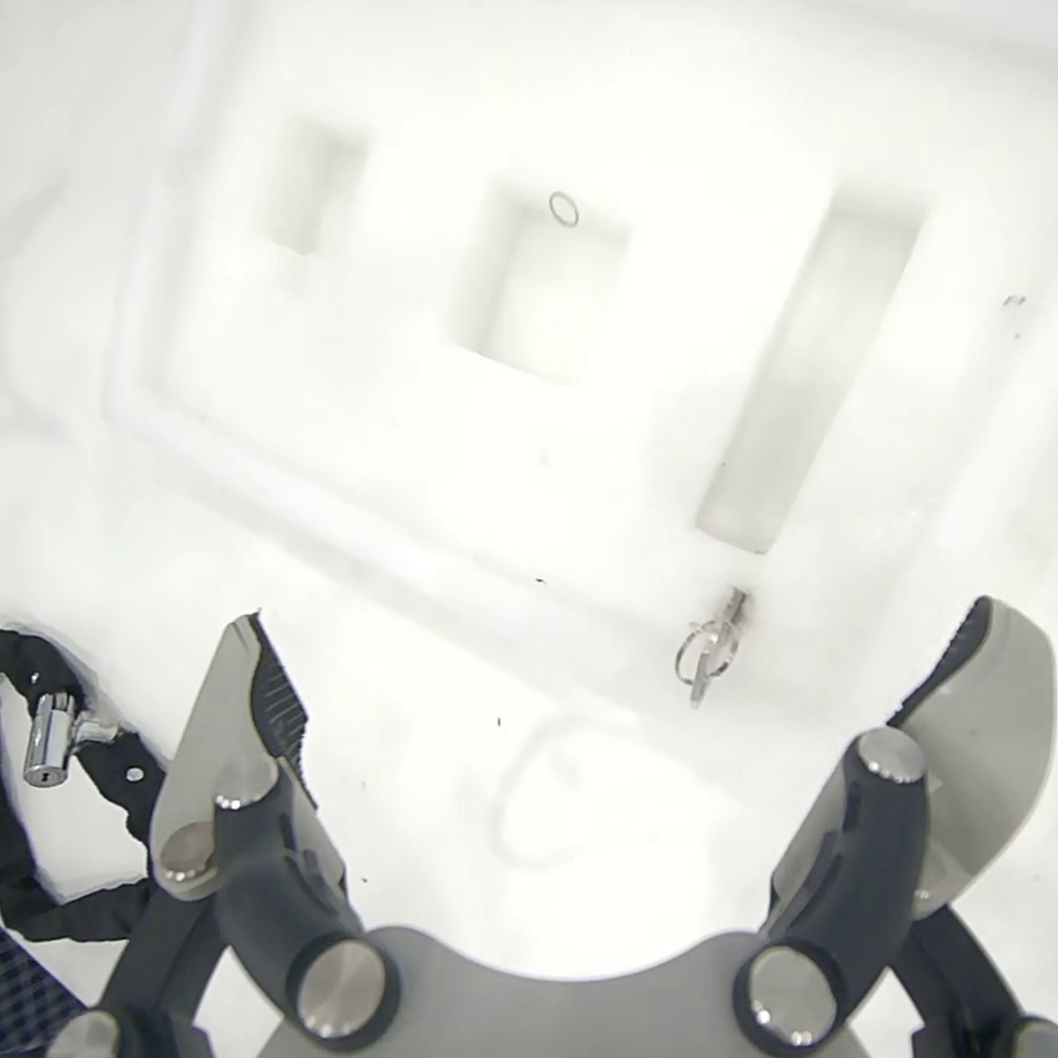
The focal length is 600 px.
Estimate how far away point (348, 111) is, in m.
0.193
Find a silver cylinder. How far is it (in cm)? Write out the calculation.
Pixel: (51, 736)
Endpoints: (43, 787), (58, 694)
Size in the image = sqrt((58 - 43)^2 + (787 - 694)^2) = 94 px
Real size: about 4.7 cm
Depth = focal length * real size / size in the image = 600 * 4.7 / 94 = 30.0 cm
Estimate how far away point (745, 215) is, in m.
0.159
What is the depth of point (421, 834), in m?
0.263
